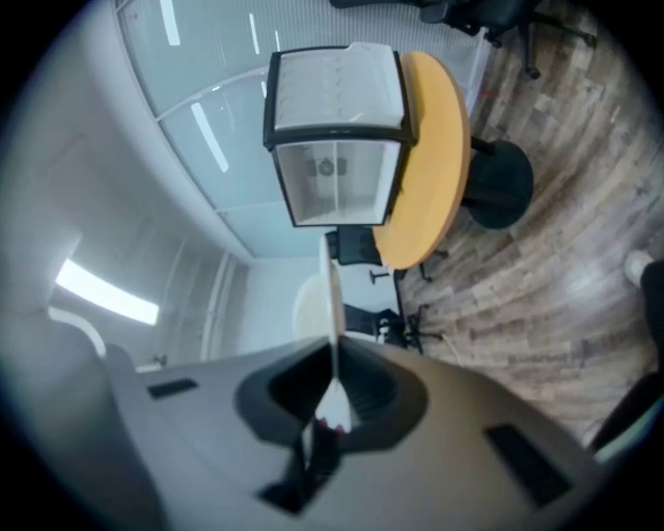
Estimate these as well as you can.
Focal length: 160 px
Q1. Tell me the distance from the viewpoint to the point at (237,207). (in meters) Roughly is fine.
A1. 1.48

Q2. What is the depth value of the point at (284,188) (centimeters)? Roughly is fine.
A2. 56

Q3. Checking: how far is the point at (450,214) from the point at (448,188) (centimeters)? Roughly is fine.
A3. 6

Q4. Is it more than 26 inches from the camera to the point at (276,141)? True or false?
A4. False.

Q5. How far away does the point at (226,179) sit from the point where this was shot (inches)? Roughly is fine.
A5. 46

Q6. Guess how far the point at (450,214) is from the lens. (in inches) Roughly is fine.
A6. 12

